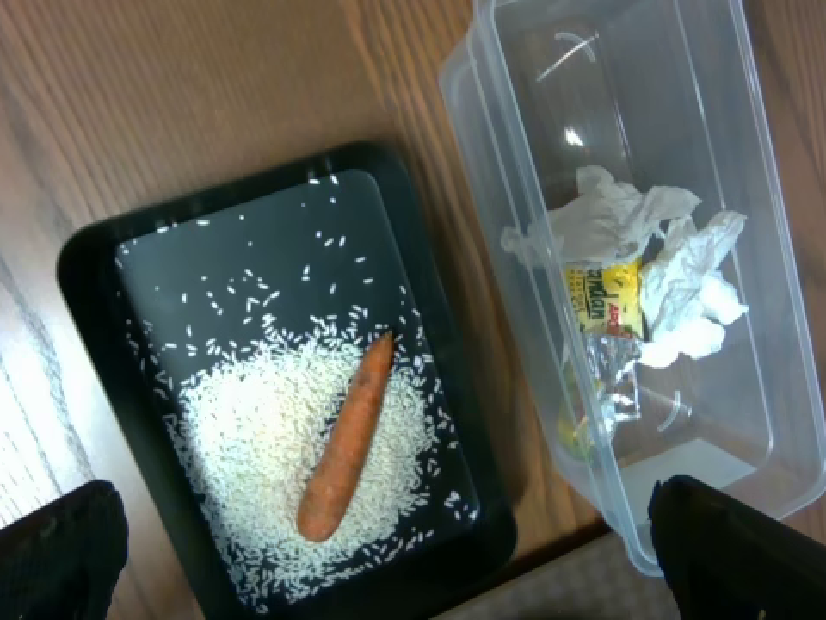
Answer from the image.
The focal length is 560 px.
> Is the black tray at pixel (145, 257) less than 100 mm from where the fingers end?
No.
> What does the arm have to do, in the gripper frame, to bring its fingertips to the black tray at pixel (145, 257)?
Left: 136 mm, down: 40 mm and forward: 227 mm.
